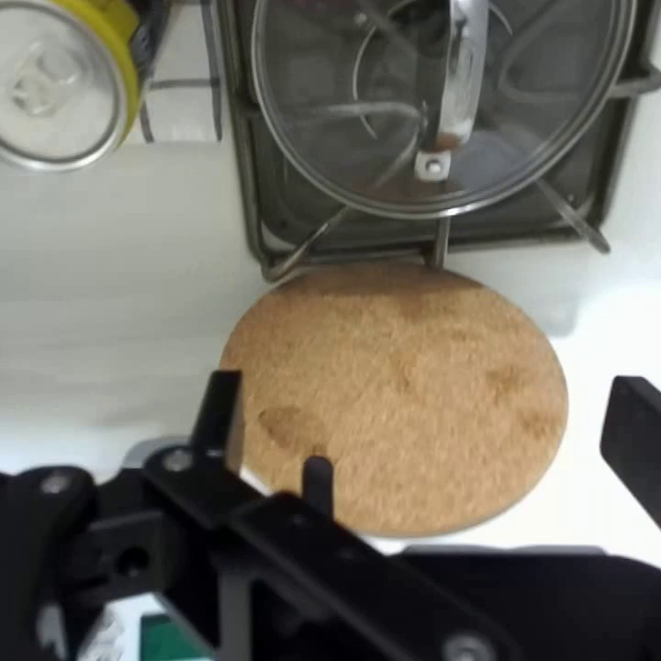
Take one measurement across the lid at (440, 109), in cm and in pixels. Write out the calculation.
Actual size ≈ 17.2 cm
Edges: (262, 109), (601, 109)
Apparent size = 601 − 262 = 339 px
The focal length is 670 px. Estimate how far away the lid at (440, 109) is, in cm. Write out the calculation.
Distance = focal length × actual size ÷ apparent size = 670 × 17.2 ÷ 339 = 34.0 cm
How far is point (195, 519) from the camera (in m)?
0.101
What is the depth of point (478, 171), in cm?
35.4
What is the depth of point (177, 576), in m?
0.117
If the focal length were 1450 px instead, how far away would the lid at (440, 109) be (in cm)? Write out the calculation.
Distance = focal length × actual size ÷ apparent size = 1450 × 17.2 ÷ 339 = 73.6 cm
